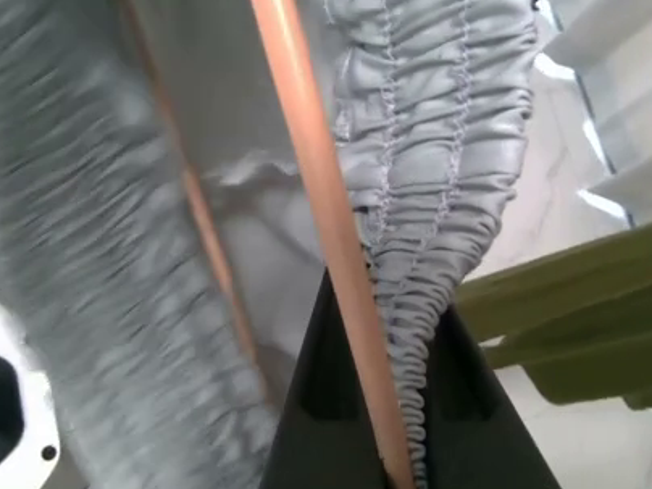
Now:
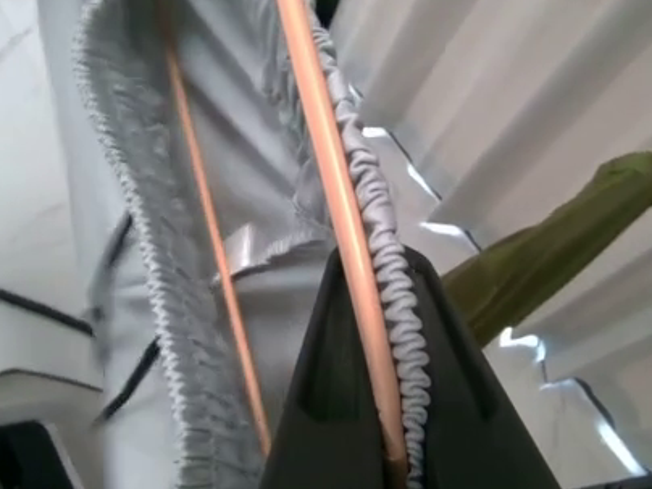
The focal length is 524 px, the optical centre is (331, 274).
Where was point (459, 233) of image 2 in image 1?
[620, 214]
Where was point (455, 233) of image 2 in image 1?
[616, 213]
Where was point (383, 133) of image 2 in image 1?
[568, 75]
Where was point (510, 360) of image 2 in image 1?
hidden
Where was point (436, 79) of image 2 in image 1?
out of view
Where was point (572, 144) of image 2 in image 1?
out of view
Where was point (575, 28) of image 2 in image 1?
out of view
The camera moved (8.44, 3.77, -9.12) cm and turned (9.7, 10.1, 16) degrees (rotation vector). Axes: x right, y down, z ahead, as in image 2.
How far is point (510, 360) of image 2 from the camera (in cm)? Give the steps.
In image 1: hidden, so can't triangulate
Estimated depth ~ 147.8 cm
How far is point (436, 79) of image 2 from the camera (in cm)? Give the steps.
In image 1: out of view, so can't triangulate
Estimated depth ~ 152.0 cm
